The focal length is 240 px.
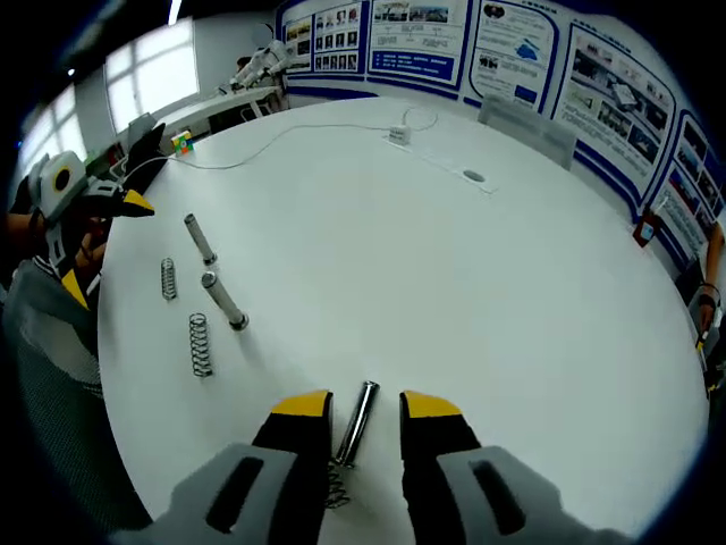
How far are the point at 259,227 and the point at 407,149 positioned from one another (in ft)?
1.038

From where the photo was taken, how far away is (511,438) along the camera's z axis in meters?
0.122

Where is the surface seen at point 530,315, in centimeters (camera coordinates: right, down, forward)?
(15.6, 3.4, 19.0)

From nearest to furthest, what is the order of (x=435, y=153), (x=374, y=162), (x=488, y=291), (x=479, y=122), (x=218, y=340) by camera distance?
(x=218, y=340)
(x=488, y=291)
(x=374, y=162)
(x=435, y=153)
(x=479, y=122)

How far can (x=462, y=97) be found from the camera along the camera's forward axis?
1.520 metres

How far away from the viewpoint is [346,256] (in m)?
0.221

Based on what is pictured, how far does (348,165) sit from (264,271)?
0.751 ft

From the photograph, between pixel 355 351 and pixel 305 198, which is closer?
pixel 355 351

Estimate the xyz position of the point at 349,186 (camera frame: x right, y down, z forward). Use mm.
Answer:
(-23, -123, 300)

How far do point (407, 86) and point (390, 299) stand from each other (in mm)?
2582

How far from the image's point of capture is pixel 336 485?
0.346 ft

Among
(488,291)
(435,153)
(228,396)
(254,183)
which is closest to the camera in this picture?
(228,396)

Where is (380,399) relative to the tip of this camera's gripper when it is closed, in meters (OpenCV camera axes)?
(0.005, 0.017, 0.019)

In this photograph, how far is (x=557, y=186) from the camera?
41.6 centimetres

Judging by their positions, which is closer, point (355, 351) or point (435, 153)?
point (355, 351)

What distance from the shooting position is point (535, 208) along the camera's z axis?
0.320m

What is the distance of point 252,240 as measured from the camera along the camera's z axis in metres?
0.231

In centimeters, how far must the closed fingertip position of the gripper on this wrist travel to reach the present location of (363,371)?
3.1

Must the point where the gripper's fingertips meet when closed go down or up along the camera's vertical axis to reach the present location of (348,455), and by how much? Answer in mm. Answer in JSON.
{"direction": "down", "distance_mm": 43}

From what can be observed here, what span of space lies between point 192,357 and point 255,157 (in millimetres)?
376

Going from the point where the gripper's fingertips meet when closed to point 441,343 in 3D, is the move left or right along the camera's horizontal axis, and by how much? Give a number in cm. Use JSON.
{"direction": "right", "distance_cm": 5.3}

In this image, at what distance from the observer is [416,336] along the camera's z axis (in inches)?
6.87

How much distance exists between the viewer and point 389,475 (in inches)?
4.40

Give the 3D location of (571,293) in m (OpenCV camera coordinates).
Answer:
(0.244, 0.016, 0.210)

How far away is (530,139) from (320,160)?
84.0 centimetres

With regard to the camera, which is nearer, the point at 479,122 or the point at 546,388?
the point at 546,388

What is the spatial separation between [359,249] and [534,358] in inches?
7.59
